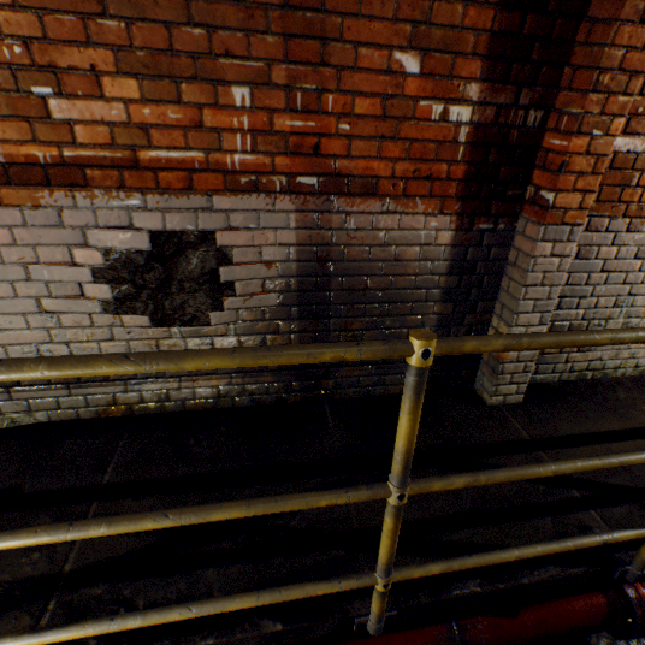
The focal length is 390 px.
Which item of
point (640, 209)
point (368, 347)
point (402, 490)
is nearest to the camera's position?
point (368, 347)

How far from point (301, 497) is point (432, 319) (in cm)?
173

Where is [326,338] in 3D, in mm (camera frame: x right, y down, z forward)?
(37, 111, 2501)

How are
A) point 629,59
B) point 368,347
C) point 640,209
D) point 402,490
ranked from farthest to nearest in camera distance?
point 640,209
point 629,59
point 402,490
point 368,347

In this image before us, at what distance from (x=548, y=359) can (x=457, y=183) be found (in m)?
1.60

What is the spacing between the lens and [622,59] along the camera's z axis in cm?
174

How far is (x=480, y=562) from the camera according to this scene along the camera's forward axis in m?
1.39

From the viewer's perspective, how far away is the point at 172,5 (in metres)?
1.64

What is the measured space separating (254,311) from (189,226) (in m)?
0.59

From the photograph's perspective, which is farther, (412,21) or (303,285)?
(303,285)

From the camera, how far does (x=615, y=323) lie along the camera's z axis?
2.79 m

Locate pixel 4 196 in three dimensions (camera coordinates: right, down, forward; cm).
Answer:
(-147, -58, 192)

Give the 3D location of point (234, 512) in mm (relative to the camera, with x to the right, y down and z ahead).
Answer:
(-244, 534, 1074)

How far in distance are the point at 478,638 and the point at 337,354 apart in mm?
1883

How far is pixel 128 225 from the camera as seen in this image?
204 cm

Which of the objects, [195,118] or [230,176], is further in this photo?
[230,176]

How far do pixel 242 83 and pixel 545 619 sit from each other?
9.85 feet

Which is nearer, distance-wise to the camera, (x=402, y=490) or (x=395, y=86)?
(x=402, y=490)

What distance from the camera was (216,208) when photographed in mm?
2060

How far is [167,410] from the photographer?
8.46ft

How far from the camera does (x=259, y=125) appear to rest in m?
1.90

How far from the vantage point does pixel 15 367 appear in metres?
0.81

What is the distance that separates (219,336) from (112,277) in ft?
2.09
